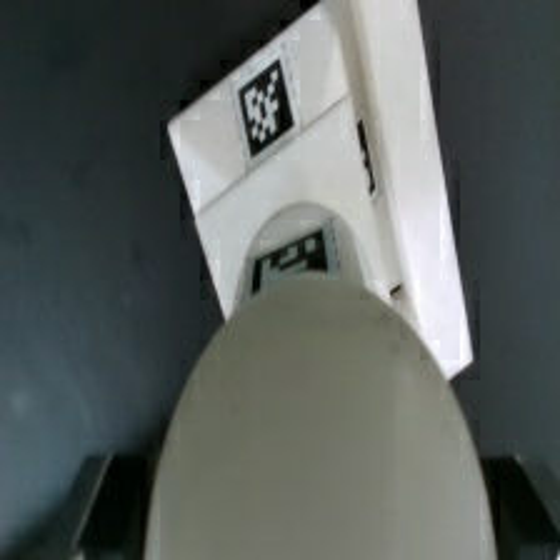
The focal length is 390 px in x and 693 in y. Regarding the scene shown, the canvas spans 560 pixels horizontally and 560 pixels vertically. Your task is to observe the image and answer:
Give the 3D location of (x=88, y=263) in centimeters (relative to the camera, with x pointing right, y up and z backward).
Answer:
(-9.8, 0.3, -20.0)

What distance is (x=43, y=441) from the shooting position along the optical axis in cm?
22.0

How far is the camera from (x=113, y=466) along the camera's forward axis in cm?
8.8

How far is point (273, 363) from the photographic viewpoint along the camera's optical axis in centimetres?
6.9

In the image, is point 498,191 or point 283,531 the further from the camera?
point 498,191

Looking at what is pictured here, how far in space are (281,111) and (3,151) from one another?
0.13m

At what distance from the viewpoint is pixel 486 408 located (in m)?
0.23

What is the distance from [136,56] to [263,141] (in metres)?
0.06

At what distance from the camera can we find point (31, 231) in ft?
0.64

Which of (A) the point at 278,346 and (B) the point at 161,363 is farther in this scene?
(B) the point at 161,363

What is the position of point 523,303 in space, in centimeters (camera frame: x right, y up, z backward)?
(12.9, -0.9, -21.4)

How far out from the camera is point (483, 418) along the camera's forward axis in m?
0.23

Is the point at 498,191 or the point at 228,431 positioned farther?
the point at 498,191

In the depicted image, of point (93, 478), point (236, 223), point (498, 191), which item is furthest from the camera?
point (498, 191)

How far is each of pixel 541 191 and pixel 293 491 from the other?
0.638 ft

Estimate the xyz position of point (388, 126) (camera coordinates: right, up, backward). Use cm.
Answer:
(4.3, 3.4, -16.2)

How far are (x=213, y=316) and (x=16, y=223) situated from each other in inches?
3.89

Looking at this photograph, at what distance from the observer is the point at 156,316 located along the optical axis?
207 millimetres

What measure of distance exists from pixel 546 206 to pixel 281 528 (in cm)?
20.0

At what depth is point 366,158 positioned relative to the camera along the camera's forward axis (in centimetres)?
18.2

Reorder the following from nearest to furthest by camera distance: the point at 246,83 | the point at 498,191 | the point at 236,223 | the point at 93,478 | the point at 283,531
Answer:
1. the point at 283,531
2. the point at 93,478
3. the point at 236,223
4. the point at 246,83
5. the point at 498,191

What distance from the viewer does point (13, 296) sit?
0.20m
